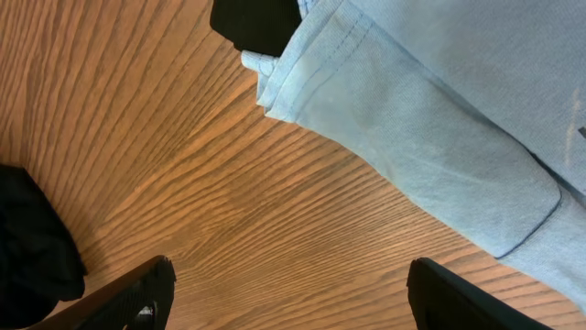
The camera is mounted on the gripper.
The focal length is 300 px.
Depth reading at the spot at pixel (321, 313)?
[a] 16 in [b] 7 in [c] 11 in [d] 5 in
c
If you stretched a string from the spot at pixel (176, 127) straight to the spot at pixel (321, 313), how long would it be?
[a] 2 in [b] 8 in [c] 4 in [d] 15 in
b
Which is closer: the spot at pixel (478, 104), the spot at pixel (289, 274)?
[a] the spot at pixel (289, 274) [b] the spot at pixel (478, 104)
b
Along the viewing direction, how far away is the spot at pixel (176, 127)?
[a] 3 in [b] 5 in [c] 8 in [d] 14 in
c
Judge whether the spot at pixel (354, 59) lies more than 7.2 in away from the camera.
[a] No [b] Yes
a
